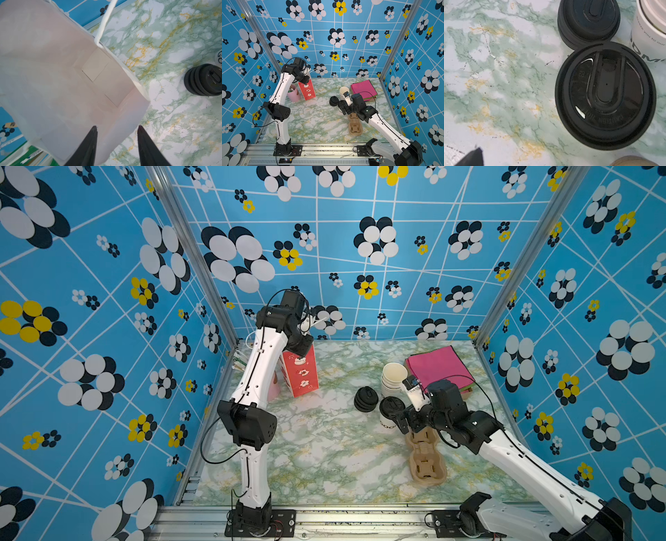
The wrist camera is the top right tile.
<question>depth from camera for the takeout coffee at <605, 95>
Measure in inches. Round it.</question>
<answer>6 inches</answer>
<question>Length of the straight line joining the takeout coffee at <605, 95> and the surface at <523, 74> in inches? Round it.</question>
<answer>7 inches</answer>
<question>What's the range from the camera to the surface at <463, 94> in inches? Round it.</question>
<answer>13 inches</answer>
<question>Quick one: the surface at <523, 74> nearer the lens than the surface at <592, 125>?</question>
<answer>no</answer>
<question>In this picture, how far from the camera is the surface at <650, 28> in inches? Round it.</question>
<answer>7 inches</answer>
